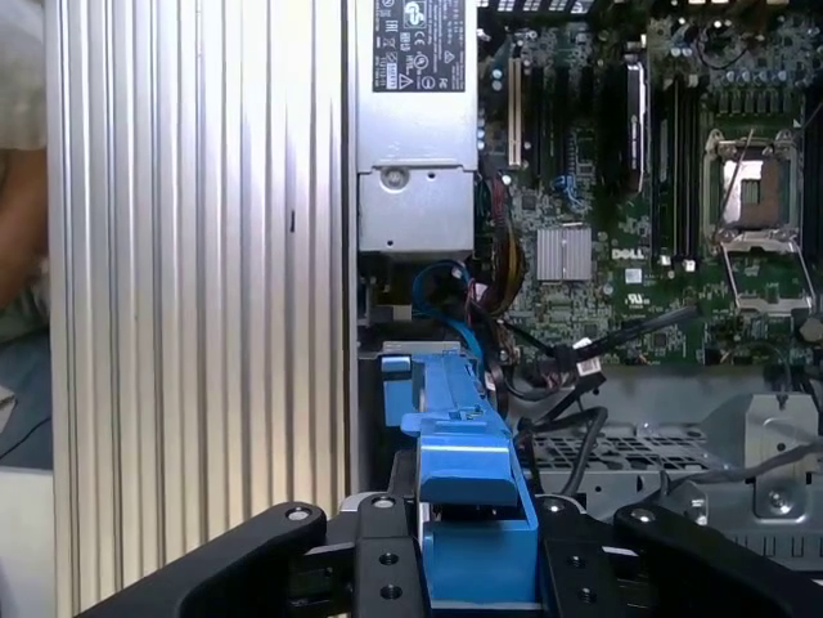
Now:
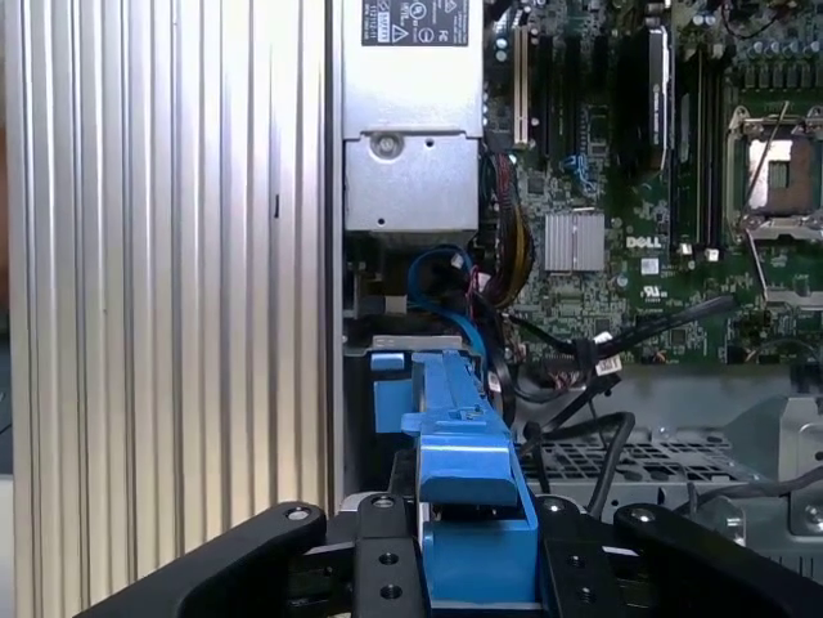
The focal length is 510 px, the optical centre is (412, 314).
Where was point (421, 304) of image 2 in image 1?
[424, 312]
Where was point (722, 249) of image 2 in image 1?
[698, 260]
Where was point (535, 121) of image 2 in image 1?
[527, 145]
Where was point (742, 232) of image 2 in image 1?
[717, 244]
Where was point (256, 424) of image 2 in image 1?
[274, 420]
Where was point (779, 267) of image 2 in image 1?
[752, 276]
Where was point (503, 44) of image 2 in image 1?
[498, 74]
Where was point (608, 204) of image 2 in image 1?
[595, 219]
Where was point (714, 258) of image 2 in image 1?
[691, 268]
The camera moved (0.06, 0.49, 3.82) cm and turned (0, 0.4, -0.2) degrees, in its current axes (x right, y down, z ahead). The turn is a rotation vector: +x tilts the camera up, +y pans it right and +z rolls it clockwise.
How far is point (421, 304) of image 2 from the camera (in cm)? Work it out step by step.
Same point in image 1: (424, 312)
Lens distortion: small
Corrected for the turn = (424, 312) rotated by (0, -0.4, 0.2) degrees = (420, 312)
Shift in y = 312 - 304 = 8 px, too small to triangulate
Depth ≈ 31.2 cm
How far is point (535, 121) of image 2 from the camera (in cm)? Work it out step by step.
Same point in image 1: (527, 145)
Lens distortion: small
Corrected for the turn = (527, 145) rotated by (0, -0.4, 0.2) degrees = (524, 146)
Shift in y = 146 - 121 = 25 px
Pixels from centre = 146 - 314 = -168 px
Depth = (focal length × move down - pixels from centre × move ahead) / shift = (510 × 0.49 - (-168) × 3.82) / 25 = (249.9 - (-641.76)) / 25 = 891.66 / 25 = 35.7 cm
